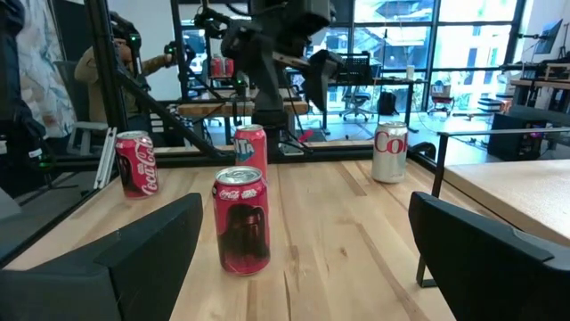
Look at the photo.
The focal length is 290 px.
how big is the red Coca-Cola can at (134, 146) lengthwise
Measure in centimetres. Digits only.
13.9
how big is the white can at (390, 137) lengthwise
Measure in centimetres. Digits only.
13.1
Would a 5 centimetres slot accommodate the white can at (390, 137) widthwise? Reply YES or NO.
NO
Let me know the depth of the red Coca-Cola can at (134, 146). Measure in centimetres. Digits only.
57.5
I'd like to know the distance between the thin black post at (105, 67) and the red Coca-Cola can at (134, 146). Measure in centimetres. Digits only.
34.6
Which is farther out, the thin black post at (105, 67) or the white can at (390, 137)?
thin black post
